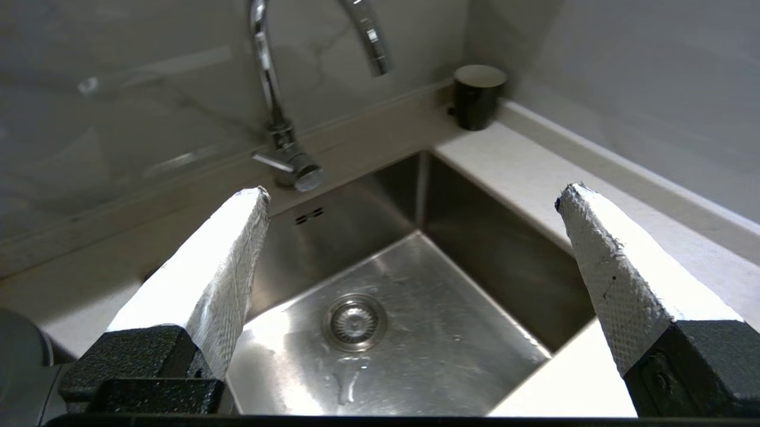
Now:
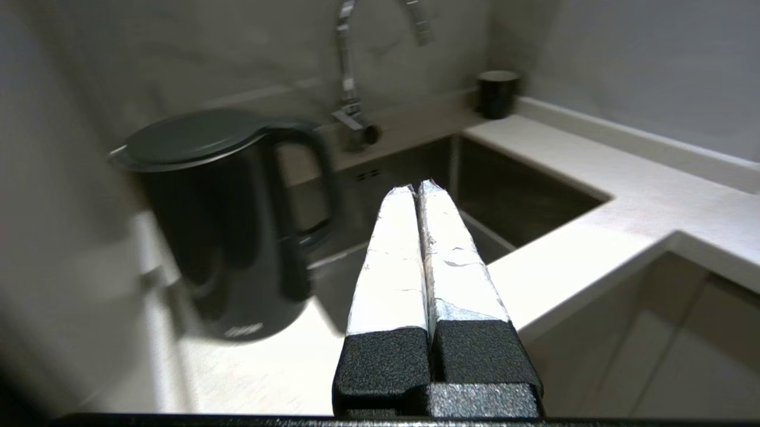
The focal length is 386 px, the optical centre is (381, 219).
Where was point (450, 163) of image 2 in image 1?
[415, 185]
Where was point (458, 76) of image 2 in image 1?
[428, 69]
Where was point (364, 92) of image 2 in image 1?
[301, 102]
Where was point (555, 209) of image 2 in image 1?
[545, 273]
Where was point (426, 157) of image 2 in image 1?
[385, 184]
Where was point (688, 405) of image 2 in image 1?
out of view
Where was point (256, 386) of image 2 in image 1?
out of view
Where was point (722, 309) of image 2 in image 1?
out of view
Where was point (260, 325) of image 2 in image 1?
out of view
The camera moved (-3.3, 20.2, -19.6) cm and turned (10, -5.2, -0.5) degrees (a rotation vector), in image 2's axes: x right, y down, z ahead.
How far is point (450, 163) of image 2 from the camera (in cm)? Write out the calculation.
Same point in image 1: (415, 185)
Lens distortion: small
Without the rotation = (415, 185) rotated by (-10, 5.2, 0.5) degrees = (451, 253)
Disparity in y = 253 - 163 = 90 px
Pixels from centre = 253 - 219 = 34 px
Depth = (focal length · move down - pixels from centre · move ahead) / disparity = (386 · 20.2 - 34 · (-19.6)) / 90 = (7797.2 - (-666.4)) / 90 = 8463.6 / 90 = 94.0 cm
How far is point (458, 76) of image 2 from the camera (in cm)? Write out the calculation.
Same point in image 1: (428, 69)
Lens distortion: small
Without the rotation = (428, 69) rotated by (-10, 5.2, 0.5) degrees = (462, 141)
Disparity in y = 141 - 76 = 65 px
Pixels from centre = 141 - 219 = -78 px
Depth = (focal length · move down - pixels from centre · move ahead) / disparity = (386 · 20.2 - (-78) · (-19.6)) / 65 = (7797.2 - 1528.8) / 65 = 6268.4 / 65 = 96.4 cm
